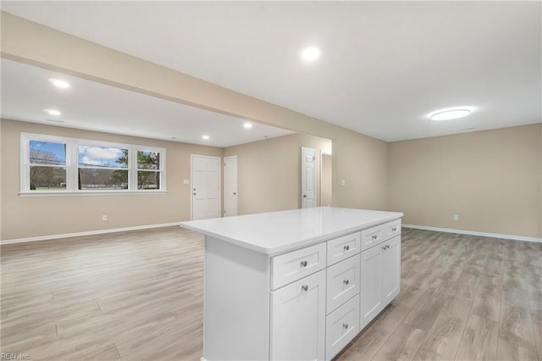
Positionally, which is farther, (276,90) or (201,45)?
(276,90)

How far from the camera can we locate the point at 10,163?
459cm

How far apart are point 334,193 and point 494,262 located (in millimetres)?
2749

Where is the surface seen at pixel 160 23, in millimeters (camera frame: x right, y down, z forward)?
(-873, -1241, 1846)

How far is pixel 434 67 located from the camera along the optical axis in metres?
2.53

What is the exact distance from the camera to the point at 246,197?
696 cm

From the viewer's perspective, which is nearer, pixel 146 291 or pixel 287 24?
pixel 287 24

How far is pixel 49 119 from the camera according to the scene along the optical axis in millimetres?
4555

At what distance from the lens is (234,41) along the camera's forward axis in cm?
207

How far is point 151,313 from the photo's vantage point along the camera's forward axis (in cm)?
221

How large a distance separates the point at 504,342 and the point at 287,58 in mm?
3017

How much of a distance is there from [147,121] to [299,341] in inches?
184

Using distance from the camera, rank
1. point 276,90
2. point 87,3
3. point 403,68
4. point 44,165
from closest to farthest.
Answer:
point 87,3 < point 403,68 < point 276,90 < point 44,165

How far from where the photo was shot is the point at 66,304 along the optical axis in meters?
2.34

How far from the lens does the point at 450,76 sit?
2.75 metres

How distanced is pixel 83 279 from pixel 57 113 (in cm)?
308

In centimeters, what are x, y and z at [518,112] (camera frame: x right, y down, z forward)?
(431, -119, 406)

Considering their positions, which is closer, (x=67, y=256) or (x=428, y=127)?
(x=67, y=256)

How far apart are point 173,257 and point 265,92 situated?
2965 millimetres

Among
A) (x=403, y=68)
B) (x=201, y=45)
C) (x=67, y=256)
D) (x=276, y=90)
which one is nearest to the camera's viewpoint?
(x=201, y=45)

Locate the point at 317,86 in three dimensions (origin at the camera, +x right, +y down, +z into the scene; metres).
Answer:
(0.60, -1.22, 3.03)

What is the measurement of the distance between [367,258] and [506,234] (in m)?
5.50

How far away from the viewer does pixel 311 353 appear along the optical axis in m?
1.38
